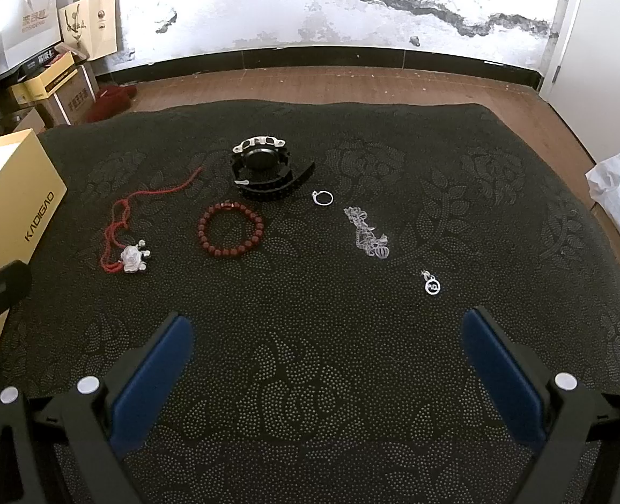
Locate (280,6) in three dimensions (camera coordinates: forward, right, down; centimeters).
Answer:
(116.9, -15.2, -109.0)

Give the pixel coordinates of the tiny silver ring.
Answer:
[322,197]

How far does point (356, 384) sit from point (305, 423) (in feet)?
0.154

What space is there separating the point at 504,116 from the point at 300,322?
1.403 m

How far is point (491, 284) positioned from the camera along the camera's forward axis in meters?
0.262

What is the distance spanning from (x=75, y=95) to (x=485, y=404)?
5.759 feet

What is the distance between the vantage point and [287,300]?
266 mm

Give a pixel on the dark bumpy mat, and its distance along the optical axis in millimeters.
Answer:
(326, 407), 216 millimeters

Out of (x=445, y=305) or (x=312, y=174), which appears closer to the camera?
(x=445, y=305)

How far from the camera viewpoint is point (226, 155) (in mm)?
370

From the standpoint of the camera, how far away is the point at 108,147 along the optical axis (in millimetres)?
403

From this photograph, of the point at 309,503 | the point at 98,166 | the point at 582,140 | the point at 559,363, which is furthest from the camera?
the point at 582,140

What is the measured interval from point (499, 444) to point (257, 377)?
19.0cm

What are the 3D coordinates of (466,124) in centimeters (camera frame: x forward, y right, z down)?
(40.1, 22.2, -17.8)

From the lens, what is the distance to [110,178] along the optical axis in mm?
362

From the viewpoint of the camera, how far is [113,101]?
4.098 ft

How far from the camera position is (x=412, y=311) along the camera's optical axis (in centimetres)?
25.5

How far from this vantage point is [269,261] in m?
0.288

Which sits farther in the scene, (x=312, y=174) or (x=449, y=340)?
(x=312, y=174)
